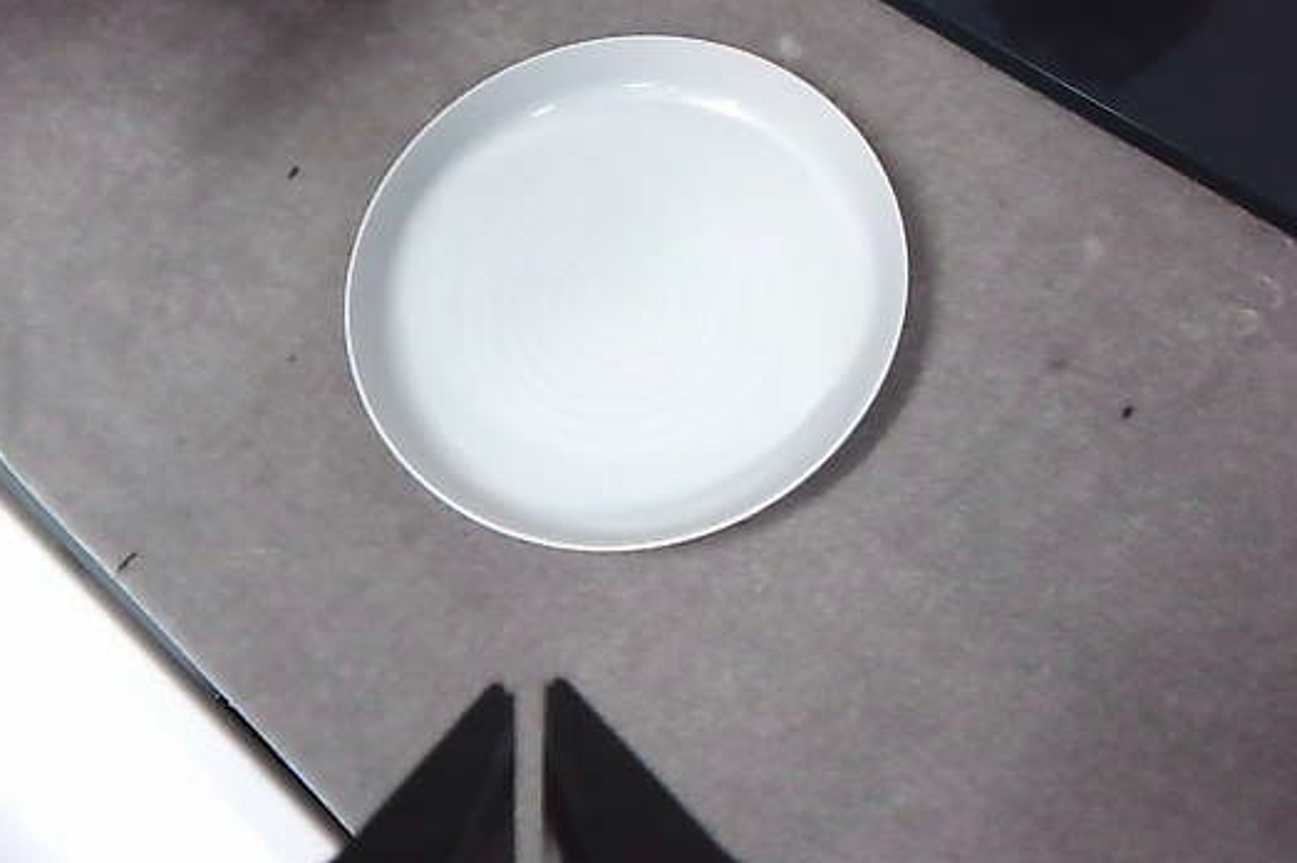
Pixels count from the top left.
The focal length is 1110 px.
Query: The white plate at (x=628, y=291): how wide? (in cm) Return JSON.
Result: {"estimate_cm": 18.4}
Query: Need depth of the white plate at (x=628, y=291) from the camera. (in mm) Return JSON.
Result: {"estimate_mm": 381}
